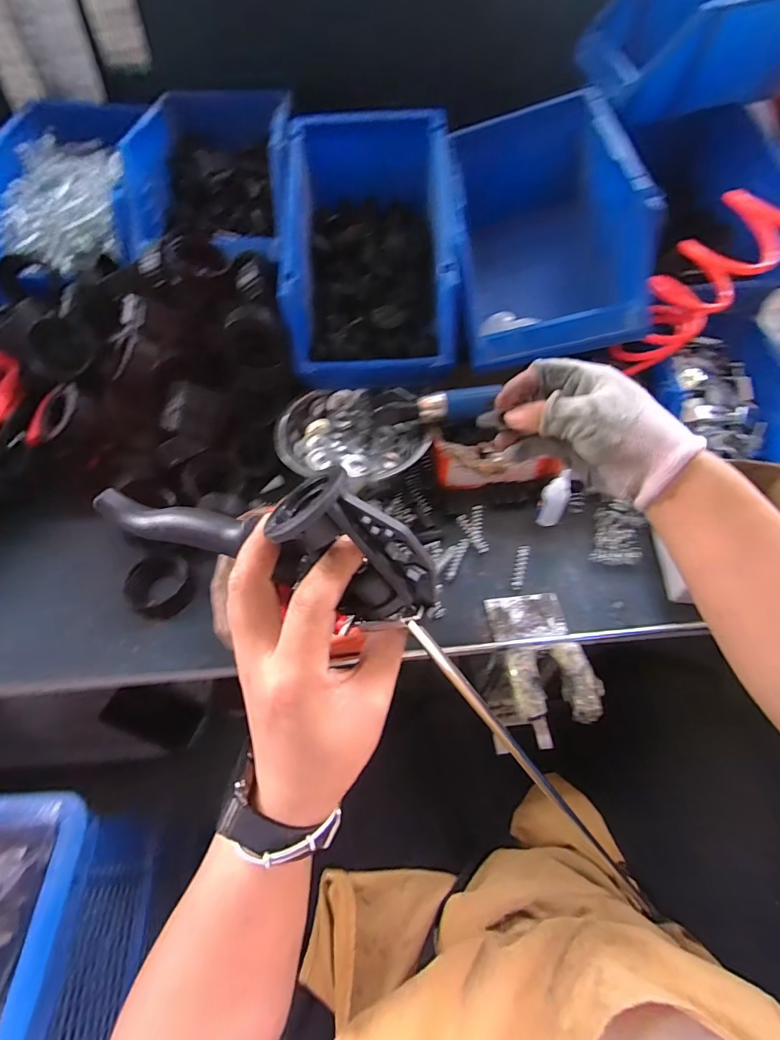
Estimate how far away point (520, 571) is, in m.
0.50
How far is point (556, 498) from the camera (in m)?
0.51
